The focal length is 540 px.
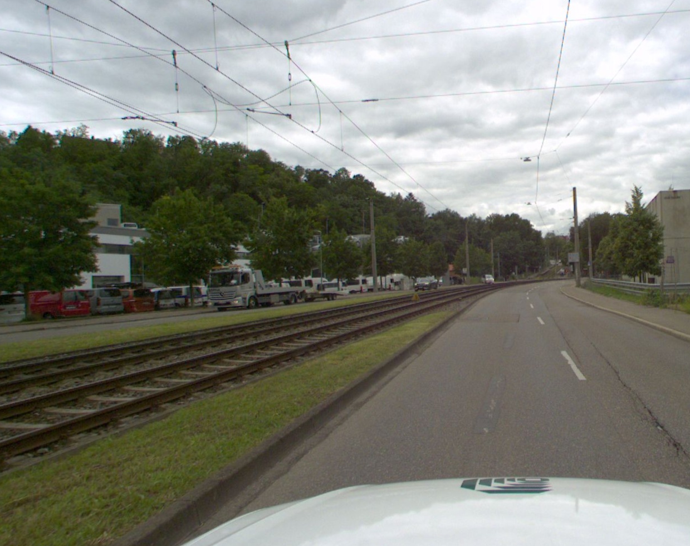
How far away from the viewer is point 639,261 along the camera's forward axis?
3159 cm

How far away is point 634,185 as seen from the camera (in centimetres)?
3291

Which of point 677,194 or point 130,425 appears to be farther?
point 677,194

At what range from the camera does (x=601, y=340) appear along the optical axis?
11.3 meters

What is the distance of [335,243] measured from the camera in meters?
61.3

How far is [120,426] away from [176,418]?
82 cm

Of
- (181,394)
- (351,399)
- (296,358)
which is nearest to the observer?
(351,399)

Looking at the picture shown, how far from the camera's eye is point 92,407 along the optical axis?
8288 mm

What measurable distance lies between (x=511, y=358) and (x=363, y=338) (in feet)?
13.7

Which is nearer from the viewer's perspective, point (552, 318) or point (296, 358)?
point (296, 358)

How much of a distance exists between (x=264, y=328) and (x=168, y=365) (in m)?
8.57

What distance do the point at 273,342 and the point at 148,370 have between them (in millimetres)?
3980

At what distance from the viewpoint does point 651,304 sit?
69.4ft

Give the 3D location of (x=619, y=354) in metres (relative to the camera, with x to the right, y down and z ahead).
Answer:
(5.19, 1.55, 9.34)

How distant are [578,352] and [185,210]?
35879 mm

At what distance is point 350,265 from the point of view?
6244 centimetres

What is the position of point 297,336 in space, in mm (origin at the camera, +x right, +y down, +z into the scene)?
(-1054, 1652, 15330)

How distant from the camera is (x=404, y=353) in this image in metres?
10.0

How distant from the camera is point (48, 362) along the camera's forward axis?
41.0 feet

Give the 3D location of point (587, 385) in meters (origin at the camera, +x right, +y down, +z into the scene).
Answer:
(3.32, 1.55, 6.88)

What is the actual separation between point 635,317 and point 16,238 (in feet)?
92.3

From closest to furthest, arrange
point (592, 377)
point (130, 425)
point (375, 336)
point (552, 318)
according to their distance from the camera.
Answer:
1. point (130, 425)
2. point (592, 377)
3. point (375, 336)
4. point (552, 318)

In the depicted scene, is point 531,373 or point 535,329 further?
point 535,329
